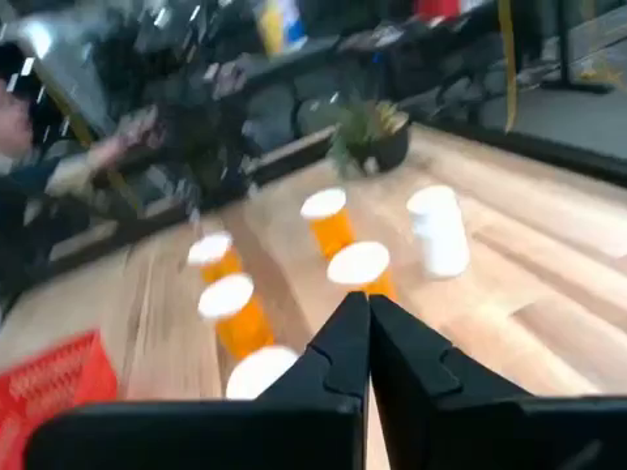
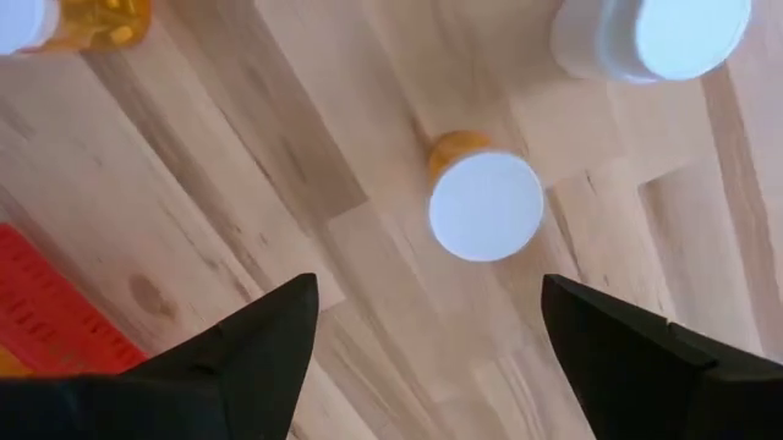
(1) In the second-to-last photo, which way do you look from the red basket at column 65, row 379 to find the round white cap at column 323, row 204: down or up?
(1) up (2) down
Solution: 1
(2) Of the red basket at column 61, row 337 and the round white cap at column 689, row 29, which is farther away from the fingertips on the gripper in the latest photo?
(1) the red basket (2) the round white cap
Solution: 1
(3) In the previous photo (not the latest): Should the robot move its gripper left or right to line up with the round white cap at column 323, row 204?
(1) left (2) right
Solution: 1
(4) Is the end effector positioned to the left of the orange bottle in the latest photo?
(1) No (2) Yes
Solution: 1
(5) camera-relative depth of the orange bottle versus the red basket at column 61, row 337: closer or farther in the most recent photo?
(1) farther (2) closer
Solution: 2
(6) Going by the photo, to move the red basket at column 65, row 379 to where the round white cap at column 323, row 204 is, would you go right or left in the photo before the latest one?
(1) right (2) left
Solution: 1
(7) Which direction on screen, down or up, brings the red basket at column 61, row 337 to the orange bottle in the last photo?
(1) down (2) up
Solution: 2
